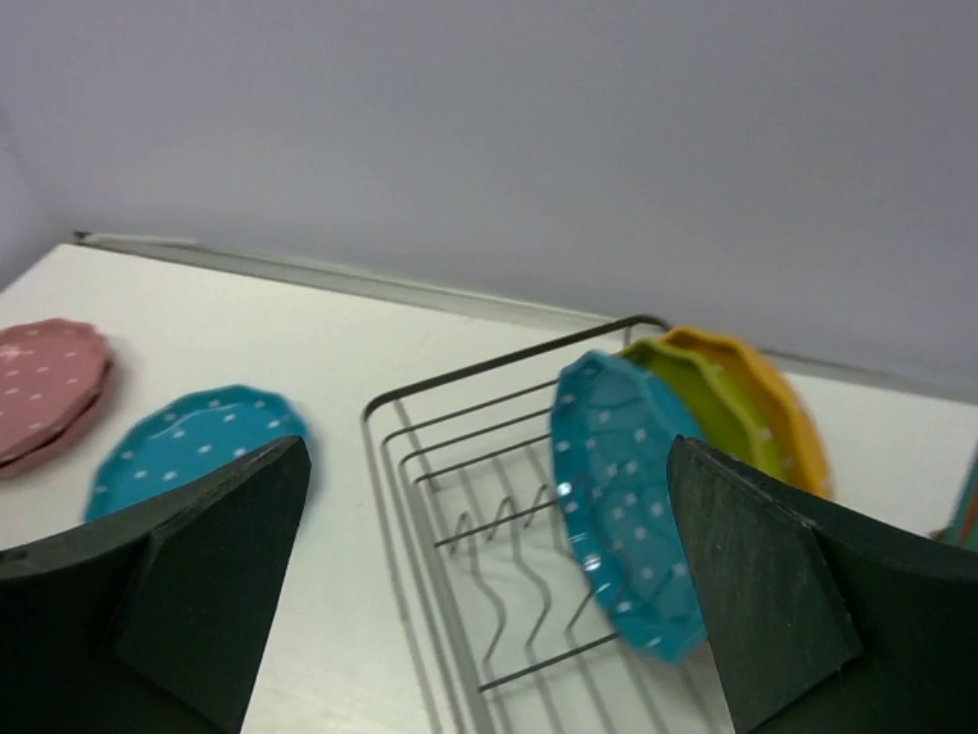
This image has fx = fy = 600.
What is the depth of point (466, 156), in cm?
56.5
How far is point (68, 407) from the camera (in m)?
0.569
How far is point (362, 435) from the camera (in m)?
0.563
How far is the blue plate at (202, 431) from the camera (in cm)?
52.2
